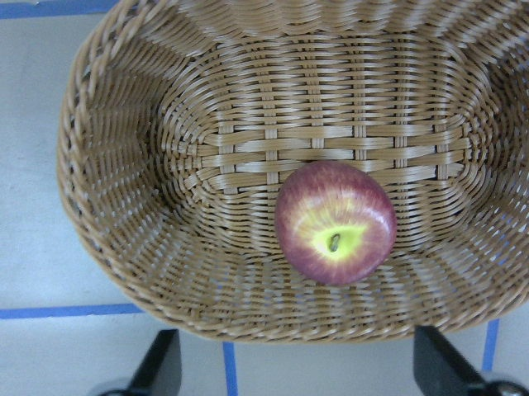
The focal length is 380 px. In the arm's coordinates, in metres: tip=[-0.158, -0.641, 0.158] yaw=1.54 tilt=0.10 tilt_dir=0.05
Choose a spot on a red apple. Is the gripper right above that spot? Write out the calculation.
Red apple: at (335, 214)
Where the gripper would land: (283, 258)
Gap right in the image ≈ 0.032 m
Gap up in the image ≈ 0.030 m
Image right, in the arm's axes = (cos(yaw), sin(yaw)) = (cos(1.54), sin(1.54)) = (0.031, 1.000)
Image up, in the arm's axes = (-sin(yaw), cos(yaw)) = (-1.000, 0.031)
Move = gap right × image right + gap up × image up = 0.032 × (0.031, 1.000) + 0.030 × (-1.000, 0.031) = (-0.029, 0.033) m
Target = tip + move = (-0.158, -0.641) + (-0.029, 0.033) = (-0.187, -0.608) m
Length of the move = √((-0.029)² + 0.033²) = 0.044 m
Lined up (within 0.02 m)? 0.044 ≥ 0.02, so no
